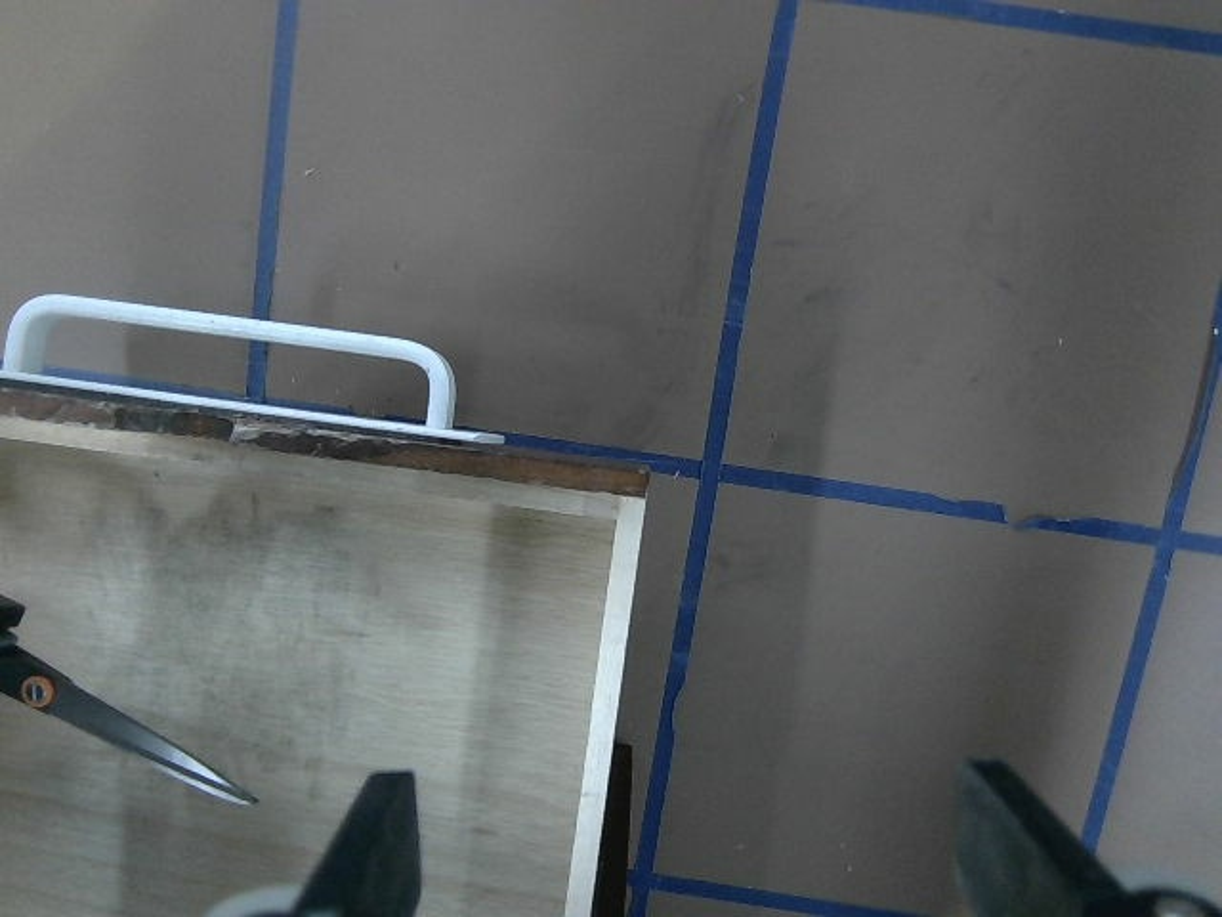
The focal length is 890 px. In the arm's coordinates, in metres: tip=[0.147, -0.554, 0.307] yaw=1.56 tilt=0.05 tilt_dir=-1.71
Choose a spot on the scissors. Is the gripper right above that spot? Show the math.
Scissors: pixel (31, 682)
Going straight down, the gripper lands at: (672, 516)
Gap right in the image ≈ -0.208 m
Gap up in the image ≈ -0.020 m
Image right, in the arm's axes = (cos(yaw), sin(yaw)) = (cos(1.56), sin(1.56)) = (0.011, 1.000)
Image up, in the arm's axes = (-sin(yaw), cos(yaw)) = (-1.000, 0.011)
Move = gap right * image right + gap up * image up = -0.208 * (0.011, 1.000) + (-0.020) * (-1.000, 0.011) = (0.018, -0.208) m
Goal = tip + move = (0.147, -0.554) + (0.018, -0.208) = (0.165, -0.762) m
Distance to move = sqrt(0.018^2 + (-0.208)^2) = 0.209 m
Lined up (within 0.02 m)? 0.209 >= 0.02, so no
